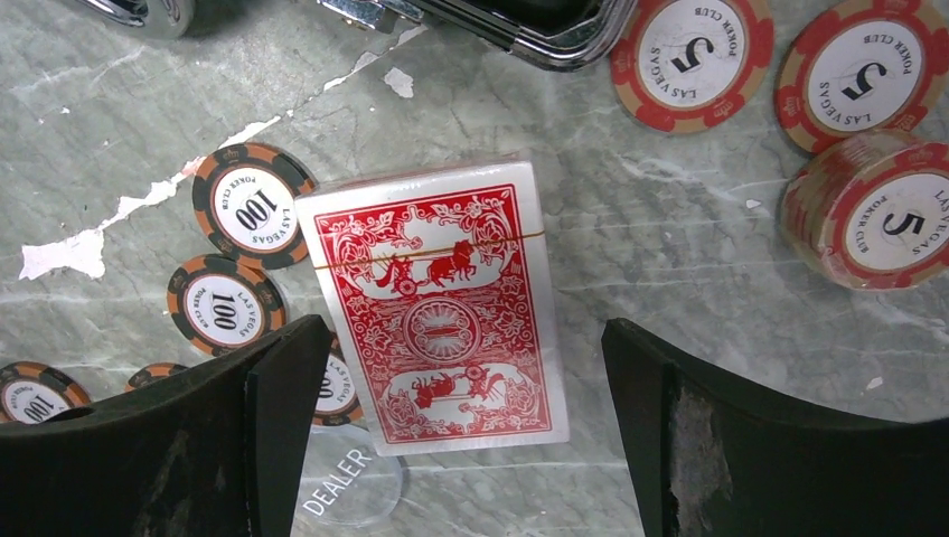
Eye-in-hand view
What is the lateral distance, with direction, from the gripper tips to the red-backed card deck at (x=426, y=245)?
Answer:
left by 0.9cm
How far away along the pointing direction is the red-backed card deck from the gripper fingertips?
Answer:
0.7cm
